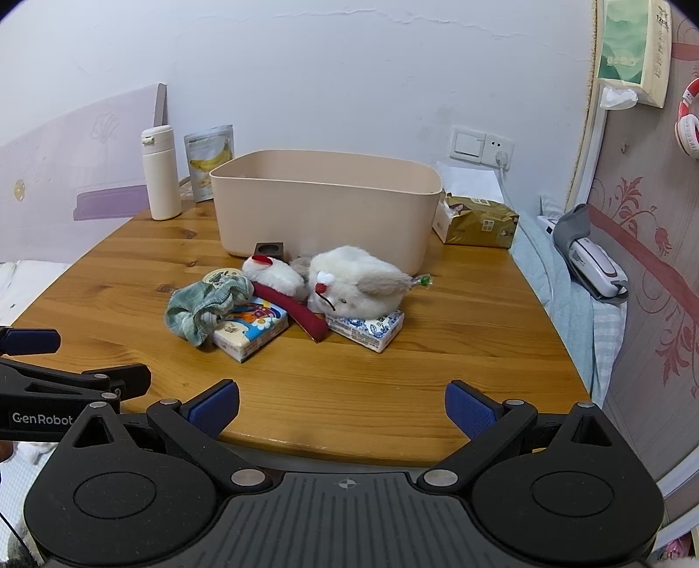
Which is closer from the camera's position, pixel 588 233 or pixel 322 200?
pixel 322 200

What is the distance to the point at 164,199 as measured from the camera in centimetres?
51.1

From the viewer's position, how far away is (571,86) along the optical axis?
0.57 m

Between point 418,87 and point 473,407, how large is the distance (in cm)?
79.7

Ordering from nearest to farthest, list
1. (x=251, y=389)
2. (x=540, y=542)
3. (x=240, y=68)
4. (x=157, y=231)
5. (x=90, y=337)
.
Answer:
(x=540, y=542) → (x=251, y=389) → (x=90, y=337) → (x=157, y=231) → (x=240, y=68)

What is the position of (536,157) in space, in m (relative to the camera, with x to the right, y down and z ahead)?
(0.519, -0.408, 0.715)

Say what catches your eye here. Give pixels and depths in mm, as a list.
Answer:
- colourful tissue pack [251,328]: 281 mm
- beige plastic bin [323,210]: 347 mm
- green checked scrunchie [203,308]: 261 mm
- dark red case [291,310]: 304 mm
- blue-white tissue pack [367,330]: 295 mm
- gold tissue pack [479,221]: 477 mm

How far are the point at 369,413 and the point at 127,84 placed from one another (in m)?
1.06

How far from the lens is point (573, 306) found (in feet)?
1.68

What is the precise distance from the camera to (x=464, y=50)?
57.2 cm

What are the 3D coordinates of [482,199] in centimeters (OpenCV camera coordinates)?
(23.3, -18.4, 50.4)

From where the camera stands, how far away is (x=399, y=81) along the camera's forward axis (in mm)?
644

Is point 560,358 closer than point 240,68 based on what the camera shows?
Yes

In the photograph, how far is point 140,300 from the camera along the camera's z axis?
0.34 meters

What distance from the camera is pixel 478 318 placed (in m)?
0.35

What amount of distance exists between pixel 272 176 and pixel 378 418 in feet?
1.46

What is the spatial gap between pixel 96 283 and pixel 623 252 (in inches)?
40.97

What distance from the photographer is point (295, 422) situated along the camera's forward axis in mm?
234
